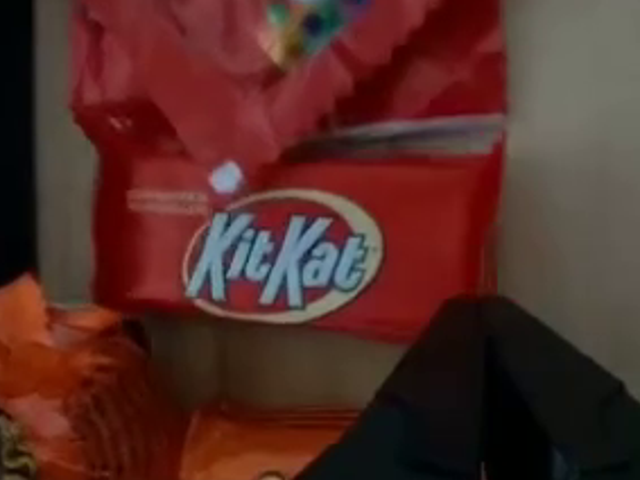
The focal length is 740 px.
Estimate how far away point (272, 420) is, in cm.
12.1
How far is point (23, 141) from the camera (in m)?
0.147
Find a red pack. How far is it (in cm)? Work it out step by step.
Pixel: (340, 252)
Edge pixels: (296, 164), (298, 322)
Span in pixels = sqrt((298 - 296)^2 + (322 - 164)^2) = 158 px
Physical span: about 2.6 cm
Distance from the camera = focal length * physical span / span in pixels = 740 * 2.6 / 158 = 12.2 cm
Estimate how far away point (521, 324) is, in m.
0.093
